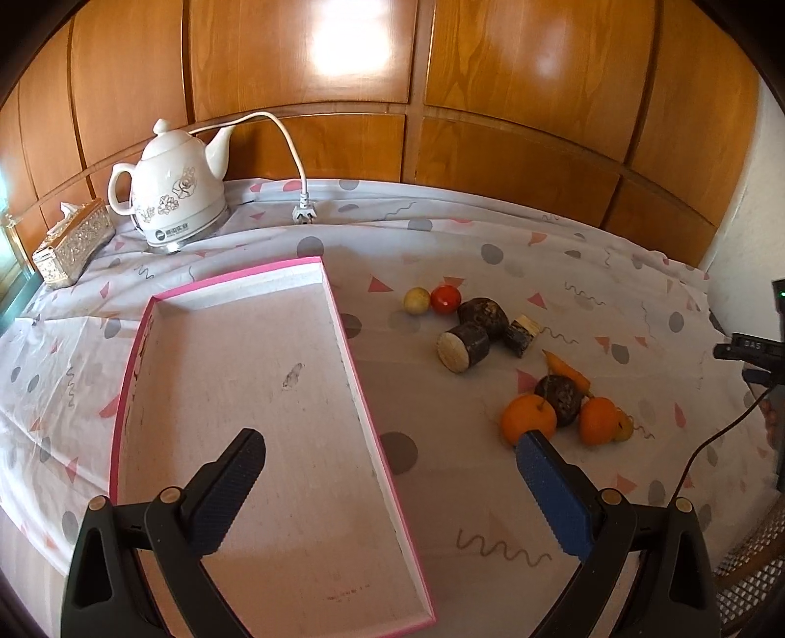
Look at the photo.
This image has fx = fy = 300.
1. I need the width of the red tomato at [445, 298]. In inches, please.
1.1 in.
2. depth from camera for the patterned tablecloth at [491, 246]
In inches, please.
14.0 in.
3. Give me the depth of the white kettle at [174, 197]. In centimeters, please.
29.1 cm.
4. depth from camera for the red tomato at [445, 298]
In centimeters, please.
27.2 cm.
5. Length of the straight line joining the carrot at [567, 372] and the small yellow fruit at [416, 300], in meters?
0.152 m.
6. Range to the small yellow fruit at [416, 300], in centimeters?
26.7 cm.
